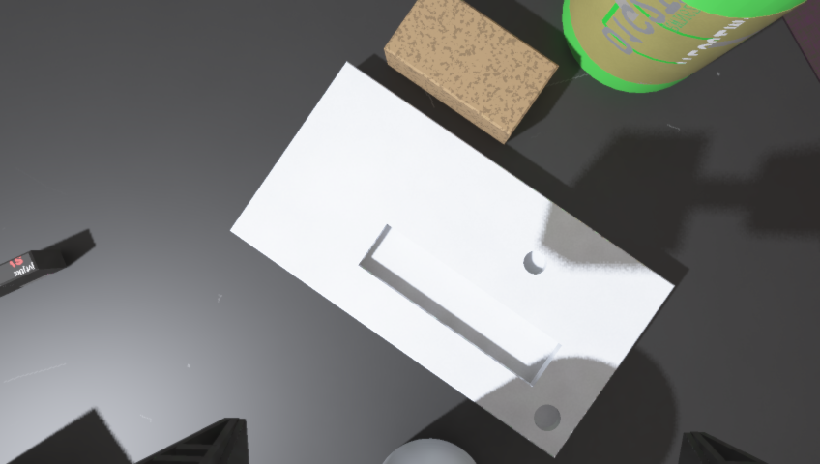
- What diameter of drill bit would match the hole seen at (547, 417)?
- 1 cm
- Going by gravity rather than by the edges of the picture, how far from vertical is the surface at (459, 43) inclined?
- 90°
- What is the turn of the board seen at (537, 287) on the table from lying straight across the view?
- 35°
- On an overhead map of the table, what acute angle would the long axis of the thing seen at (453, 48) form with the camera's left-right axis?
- 35°
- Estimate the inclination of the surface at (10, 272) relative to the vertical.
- 90°
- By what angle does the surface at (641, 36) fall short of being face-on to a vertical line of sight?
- 90°
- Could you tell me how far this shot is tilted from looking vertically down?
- 2°
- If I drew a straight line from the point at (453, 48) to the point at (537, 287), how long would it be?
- 10 cm
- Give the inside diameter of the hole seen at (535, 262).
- 1 cm
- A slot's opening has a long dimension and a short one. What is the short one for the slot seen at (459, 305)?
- 2 cm
